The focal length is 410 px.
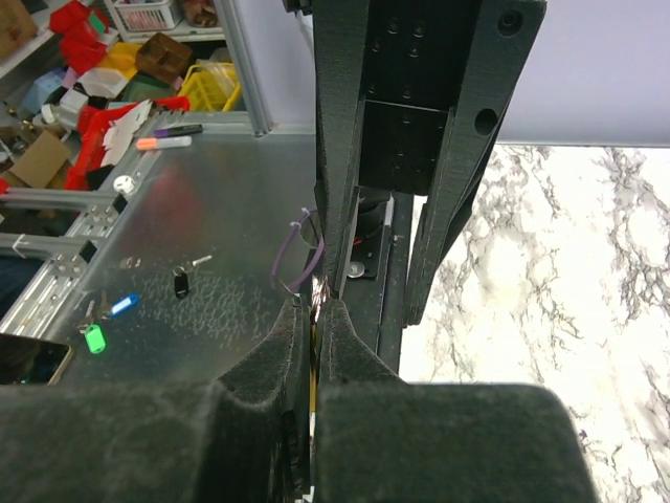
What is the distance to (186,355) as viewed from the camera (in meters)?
0.57

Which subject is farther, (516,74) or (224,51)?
(224,51)

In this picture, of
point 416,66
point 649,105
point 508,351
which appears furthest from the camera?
point 649,105

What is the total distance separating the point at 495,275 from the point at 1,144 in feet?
7.22

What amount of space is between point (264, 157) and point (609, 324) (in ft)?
2.14

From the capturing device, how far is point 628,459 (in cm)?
43.4

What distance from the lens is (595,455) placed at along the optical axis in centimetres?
43.9

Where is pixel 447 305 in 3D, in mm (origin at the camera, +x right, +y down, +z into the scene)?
(153, 71, 575)

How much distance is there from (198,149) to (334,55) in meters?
0.80

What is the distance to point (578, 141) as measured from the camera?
75.9 cm

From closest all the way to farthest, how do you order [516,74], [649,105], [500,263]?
1. [516,74]
2. [500,263]
3. [649,105]

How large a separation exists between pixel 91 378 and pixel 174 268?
19.9cm

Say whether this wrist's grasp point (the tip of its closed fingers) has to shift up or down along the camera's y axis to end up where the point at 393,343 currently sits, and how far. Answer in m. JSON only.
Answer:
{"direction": "down", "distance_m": 0.100}

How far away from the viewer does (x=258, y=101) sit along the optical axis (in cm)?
82.9

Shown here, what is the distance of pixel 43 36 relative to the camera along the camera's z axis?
196.5 centimetres

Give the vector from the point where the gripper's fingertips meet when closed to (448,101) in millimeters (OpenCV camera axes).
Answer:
(52, -83, 22)

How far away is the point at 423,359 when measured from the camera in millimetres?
529

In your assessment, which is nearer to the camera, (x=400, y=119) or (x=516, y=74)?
(x=516, y=74)

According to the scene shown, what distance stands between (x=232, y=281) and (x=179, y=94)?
75.06 inches

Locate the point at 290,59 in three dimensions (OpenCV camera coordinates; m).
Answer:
(-0.090, -0.369, 0.773)

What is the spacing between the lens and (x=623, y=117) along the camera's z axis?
29.50 inches

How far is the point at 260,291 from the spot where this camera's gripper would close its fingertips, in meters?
0.49

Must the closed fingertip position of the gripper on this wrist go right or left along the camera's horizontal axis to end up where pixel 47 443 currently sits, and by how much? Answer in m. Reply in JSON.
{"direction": "left", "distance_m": 0.016}

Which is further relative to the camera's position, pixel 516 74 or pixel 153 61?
pixel 153 61

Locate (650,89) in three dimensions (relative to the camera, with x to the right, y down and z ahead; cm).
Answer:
(54.2, -28.6, 70.3)

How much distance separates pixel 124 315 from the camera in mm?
626

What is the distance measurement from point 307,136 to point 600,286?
0.59 m
